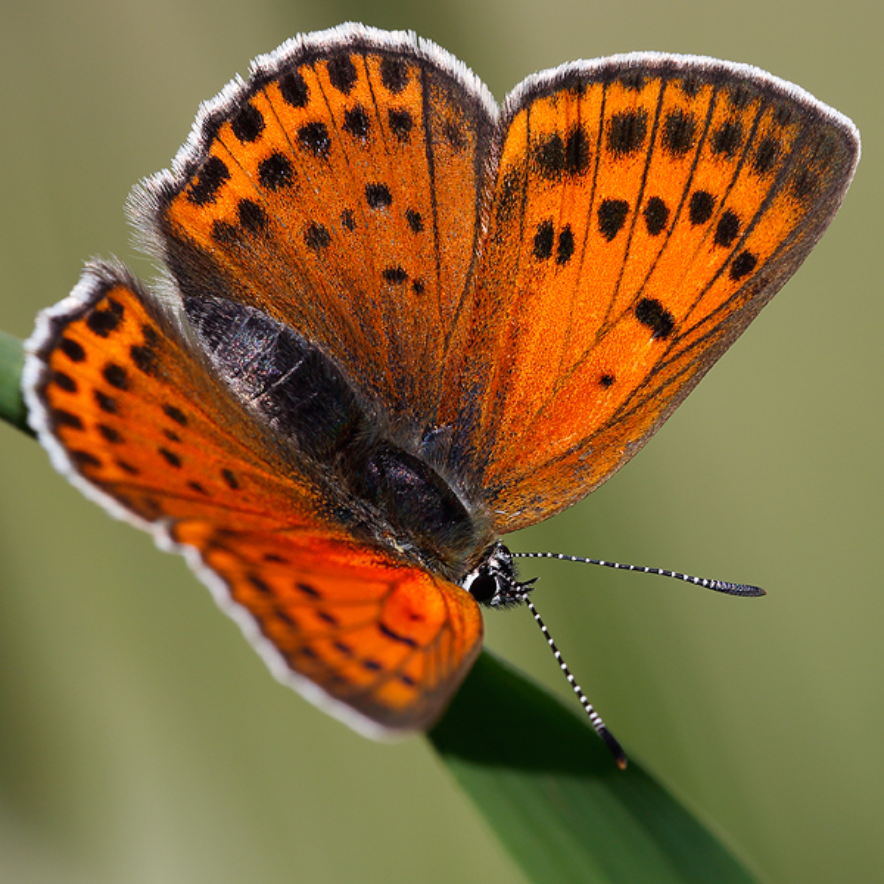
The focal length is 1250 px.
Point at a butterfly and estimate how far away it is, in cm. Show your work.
Pixel: (419, 332)
Endpoints: (130, 520), (790, 84)
Span in pixels = √((790 - 130)² + (520 - 84)²) = 791 px
True span ≈ 2.3 cm
Depth = focal length × true span / span in pixels = 1250 × 2.3 / 791 = 3.6 cm
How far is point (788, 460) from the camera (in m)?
0.045
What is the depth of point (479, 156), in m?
0.038
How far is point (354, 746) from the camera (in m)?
0.042
